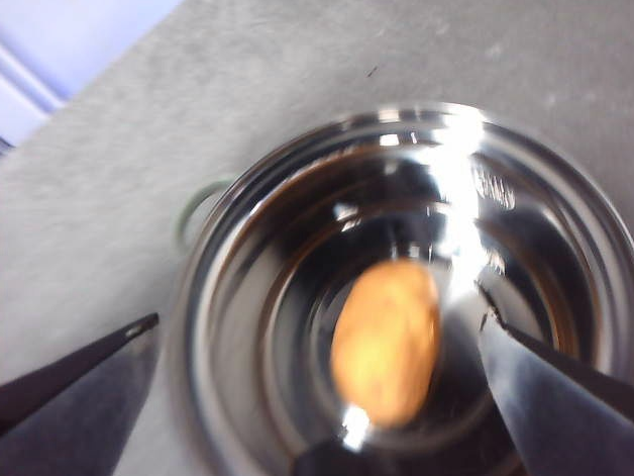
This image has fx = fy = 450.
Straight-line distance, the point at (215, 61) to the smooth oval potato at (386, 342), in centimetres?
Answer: 44.5 centimetres
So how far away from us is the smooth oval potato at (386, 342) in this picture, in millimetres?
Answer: 247 millimetres
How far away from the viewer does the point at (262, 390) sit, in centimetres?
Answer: 28.4 centimetres
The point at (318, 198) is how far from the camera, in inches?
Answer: 11.7 inches
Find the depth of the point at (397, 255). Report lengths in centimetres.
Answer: 32.2 centimetres
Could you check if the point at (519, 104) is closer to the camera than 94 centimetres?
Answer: yes
